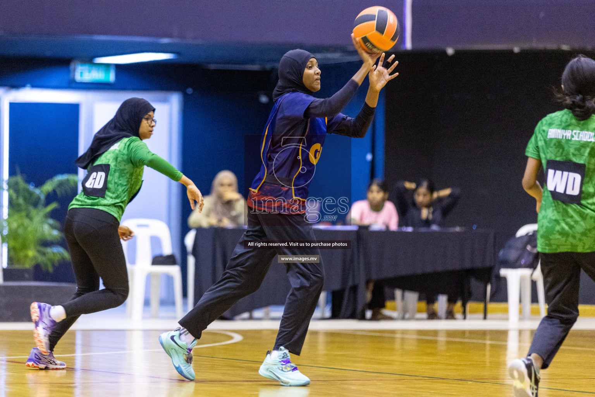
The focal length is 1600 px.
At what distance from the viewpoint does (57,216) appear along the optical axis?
75.2 ft

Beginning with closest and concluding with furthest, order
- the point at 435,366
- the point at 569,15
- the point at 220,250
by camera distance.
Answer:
1. the point at 435,366
2. the point at 220,250
3. the point at 569,15

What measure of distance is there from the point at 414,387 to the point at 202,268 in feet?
27.2

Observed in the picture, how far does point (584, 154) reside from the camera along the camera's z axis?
650 cm

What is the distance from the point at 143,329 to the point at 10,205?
21.2 feet

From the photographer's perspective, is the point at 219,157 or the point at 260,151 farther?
the point at 219,157

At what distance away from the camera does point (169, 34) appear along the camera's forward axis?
1887 centimetres

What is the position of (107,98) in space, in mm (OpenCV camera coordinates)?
(-2776, -1460, 23328)

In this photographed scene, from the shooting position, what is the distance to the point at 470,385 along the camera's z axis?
7.85 meters

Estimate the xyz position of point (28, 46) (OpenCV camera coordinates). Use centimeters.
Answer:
(-352, -199, 2094)

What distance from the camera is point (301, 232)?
7660mm

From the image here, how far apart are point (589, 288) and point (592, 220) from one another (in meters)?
14.5

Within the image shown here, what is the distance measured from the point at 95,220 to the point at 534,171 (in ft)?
8.58

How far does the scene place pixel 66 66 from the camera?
23.0 metres

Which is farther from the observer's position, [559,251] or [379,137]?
[379,137]

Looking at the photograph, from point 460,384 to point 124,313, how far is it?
37.1ft

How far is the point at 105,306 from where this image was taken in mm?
8430

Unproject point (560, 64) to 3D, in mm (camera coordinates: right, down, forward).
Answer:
(3491, -1772, 21250)

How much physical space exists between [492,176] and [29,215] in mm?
6398

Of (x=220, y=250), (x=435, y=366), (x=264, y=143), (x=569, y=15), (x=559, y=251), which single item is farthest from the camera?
(x=569, y=15)

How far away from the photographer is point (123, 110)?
895 centimetres

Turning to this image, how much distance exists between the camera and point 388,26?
792 centimetres

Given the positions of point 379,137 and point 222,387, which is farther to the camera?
point 379,137
